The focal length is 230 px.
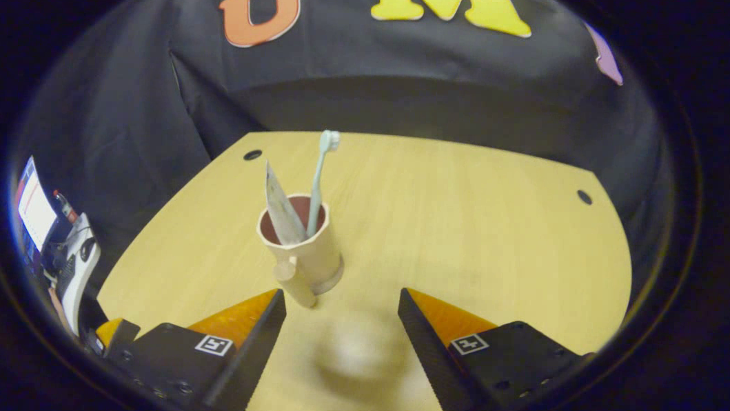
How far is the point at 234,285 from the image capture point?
235 millimetres

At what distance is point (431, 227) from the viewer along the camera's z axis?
0.966 feet

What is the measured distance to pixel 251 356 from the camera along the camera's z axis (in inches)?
2.60

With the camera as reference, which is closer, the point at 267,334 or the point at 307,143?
the point at 267,334

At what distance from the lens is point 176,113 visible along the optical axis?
17.10 inches

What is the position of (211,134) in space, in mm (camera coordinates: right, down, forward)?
(-507, -274, 573)

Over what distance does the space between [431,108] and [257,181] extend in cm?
41.5

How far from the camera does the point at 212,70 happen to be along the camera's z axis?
36.7 cm

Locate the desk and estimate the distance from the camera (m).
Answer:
(483, 223), 0.291 m

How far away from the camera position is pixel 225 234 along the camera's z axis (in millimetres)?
299

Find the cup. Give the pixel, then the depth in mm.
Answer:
(303, 258), 180 mm

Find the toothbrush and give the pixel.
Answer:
[318, 174]

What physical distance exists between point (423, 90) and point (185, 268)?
0.590 meters

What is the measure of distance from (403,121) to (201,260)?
521 millimetres

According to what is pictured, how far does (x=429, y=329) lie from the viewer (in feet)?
0.300

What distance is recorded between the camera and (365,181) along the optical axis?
0.378 m

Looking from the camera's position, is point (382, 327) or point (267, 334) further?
point (382, 327)

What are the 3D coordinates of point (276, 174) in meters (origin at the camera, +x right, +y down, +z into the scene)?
(-0.175, -0.071, 0.410)

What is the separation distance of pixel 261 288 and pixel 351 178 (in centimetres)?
25.0

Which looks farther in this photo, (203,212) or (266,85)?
(266,85)
